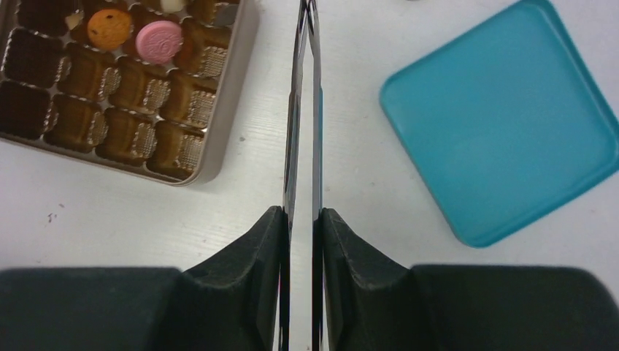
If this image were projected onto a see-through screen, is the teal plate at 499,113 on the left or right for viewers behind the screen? left
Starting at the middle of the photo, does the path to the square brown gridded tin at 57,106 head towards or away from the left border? towards
